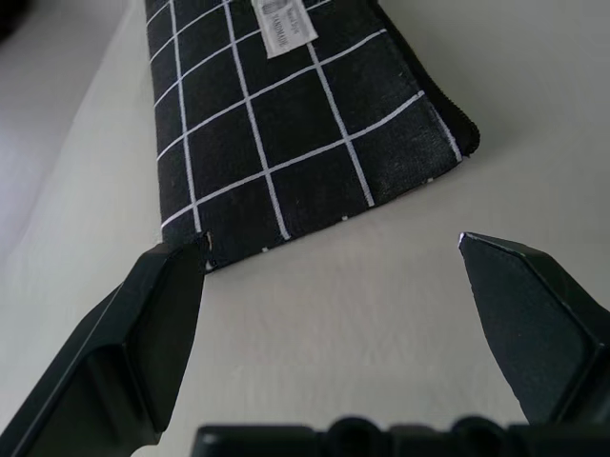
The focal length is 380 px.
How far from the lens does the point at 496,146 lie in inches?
5.22

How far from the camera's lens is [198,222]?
156 mm

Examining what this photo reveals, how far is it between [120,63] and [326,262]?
21.6 centimetres

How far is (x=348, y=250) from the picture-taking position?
0.139 metres

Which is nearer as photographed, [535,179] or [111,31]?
[535,179]

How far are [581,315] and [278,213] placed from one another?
0.103m

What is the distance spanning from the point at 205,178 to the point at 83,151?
4.65 inches

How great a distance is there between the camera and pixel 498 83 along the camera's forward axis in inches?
5.57

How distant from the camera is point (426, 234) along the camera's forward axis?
0.130m

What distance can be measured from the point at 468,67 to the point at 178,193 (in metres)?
0.132

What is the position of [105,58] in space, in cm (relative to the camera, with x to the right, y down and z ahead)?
(-13.9, -12.4, 26.6)

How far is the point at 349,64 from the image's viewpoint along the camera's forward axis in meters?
0.154

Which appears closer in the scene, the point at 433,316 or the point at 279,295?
the point at 433,316

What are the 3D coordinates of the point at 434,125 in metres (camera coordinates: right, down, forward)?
(0.046, -0.037, 0.130)

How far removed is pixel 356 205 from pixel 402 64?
58 millimetres

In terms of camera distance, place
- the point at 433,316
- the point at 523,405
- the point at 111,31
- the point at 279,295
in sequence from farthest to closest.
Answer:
the point at 111,31 > the point at 279,295 > the point at 433,316 > the point at 523,405

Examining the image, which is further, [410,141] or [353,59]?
[353,59]

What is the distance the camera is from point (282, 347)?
135mm

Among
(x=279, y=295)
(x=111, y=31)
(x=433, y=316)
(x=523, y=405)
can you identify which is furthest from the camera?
(x=111, y=31)

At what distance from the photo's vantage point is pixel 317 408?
0.400ft

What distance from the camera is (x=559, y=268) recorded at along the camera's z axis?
2.85 inches

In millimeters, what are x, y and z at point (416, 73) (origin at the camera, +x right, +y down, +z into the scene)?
(43, -59, 139)

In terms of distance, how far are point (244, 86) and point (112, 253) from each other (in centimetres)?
10.4
